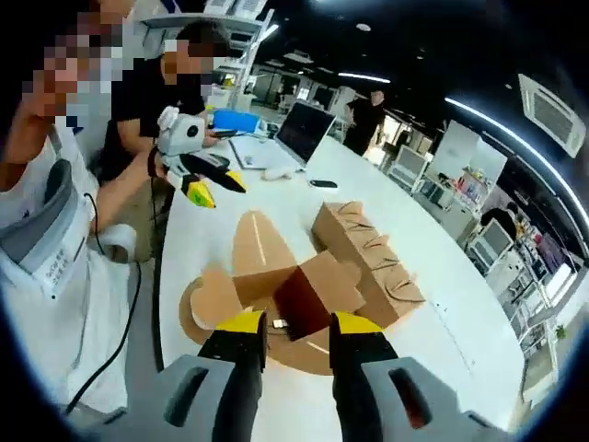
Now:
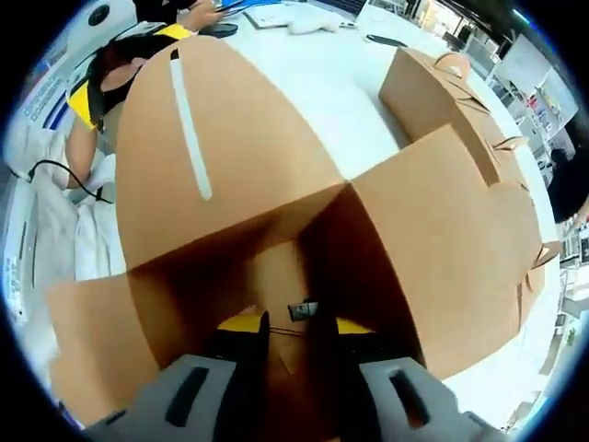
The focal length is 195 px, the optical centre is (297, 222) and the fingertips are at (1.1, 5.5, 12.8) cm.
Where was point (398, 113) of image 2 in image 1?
[319, 239]
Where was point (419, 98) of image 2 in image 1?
[329, 231]
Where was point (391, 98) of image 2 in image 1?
[317, 231]
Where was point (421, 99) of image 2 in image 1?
[330, 231]
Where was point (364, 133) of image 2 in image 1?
[302, 250]
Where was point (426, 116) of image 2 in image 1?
[332, 239]
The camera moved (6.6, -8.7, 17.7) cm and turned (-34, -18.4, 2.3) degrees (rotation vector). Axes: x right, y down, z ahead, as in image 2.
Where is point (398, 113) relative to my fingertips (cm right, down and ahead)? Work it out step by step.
In image 1: (319, 239)
Lens distortion: too large to triangulate
Estimated depth ≈ 17.7 cm
Right of the camera ≈ 11.5 cm
Down from the camera ≈ -12.5 cm
Offset = (right, down, depth) − fingertips = (11.5, -12.5, 17.7) − (1.1, 5.5, 12.8) = (10.4, -18.0, 4.9) cm
Between the fingers? no
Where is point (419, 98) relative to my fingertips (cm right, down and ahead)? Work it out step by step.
In image 1: (329, 231)
Lens distortion: too large to triangulate
Estimated depth ≈ 13.6 cm
Right of the camera ≈ 12.1 cm
Down from the camera ≈ -12.3 cm
Offset = (right, down, depth) − fingertips = (12.1, -12.3, 13.6) − (1.1, 5.5, 12.8) = (11.0, -17.8, 0.8) cm
Between the fingers? no
